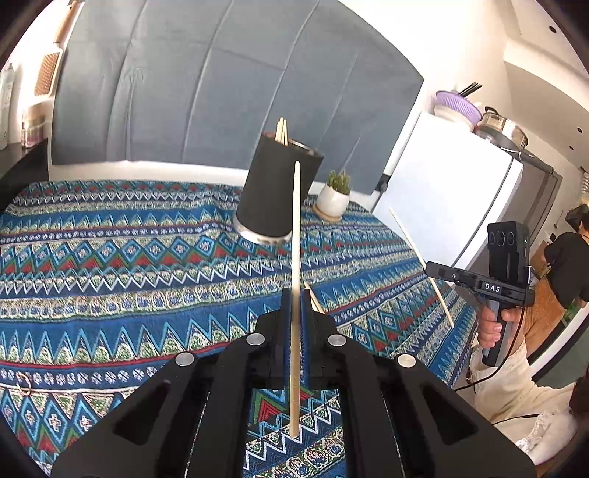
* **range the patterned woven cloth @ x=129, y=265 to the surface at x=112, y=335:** 0.101 m
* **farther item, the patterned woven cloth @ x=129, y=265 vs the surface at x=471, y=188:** The surface at x=471, y=188
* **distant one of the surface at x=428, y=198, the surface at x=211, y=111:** The surface at x=428, y=198
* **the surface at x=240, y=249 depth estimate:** 0.336 m
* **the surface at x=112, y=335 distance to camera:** 0.150 m
